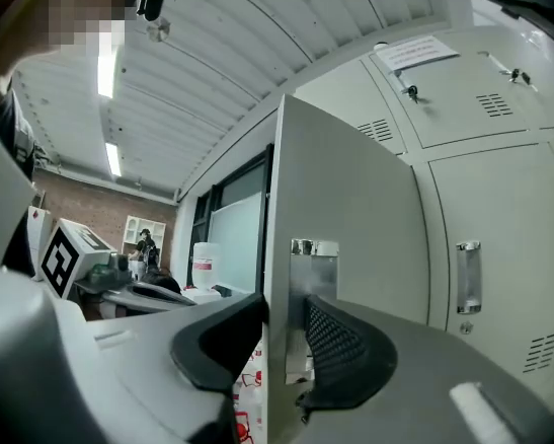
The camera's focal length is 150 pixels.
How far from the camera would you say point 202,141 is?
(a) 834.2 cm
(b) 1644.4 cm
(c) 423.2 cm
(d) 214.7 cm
d

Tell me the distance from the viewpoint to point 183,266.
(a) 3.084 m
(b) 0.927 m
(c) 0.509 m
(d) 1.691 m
a

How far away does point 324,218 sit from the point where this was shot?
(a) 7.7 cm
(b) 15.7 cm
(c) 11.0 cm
c

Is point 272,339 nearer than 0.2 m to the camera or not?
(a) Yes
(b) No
a

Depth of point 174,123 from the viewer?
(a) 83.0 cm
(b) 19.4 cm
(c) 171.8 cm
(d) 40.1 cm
c

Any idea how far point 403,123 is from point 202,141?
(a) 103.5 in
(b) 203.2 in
a

